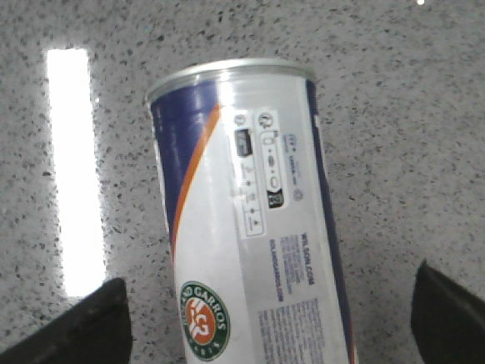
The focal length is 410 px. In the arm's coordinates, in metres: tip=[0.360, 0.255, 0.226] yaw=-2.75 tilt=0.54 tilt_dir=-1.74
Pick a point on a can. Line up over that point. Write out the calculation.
Can: at (259, 250)
Going straight down, the gripper lands at: (246, 287)
Error right in the image ≈ 0.005 m
Error up in the image ≈ 0.013 m
Image right, in the arm's axes = (cos(yaw), sin(yaw)) = (cos(-2.75), sin(-2.75)) = (-0.924, -0.382)
Image up, in the arm's axes = (-sin(yaw), cos(yaw)) = (0.382, -0.924)
Move = error right * image right + error up * image up = 0.005 * (-0.924, -0.382) + 0.013 * (0.382, -0.924) = (0.000, -0.014) m
New position = tip + move = (0.360, 0.255) + (0.000, -0.014) = (0.360, 0.241) m
Distance to move = sqrt(0.000^2 + (-0.014)^2) = 0.014 m
Lined up before moving (within 0.02 m)? 0.014 < 0.02, so yes
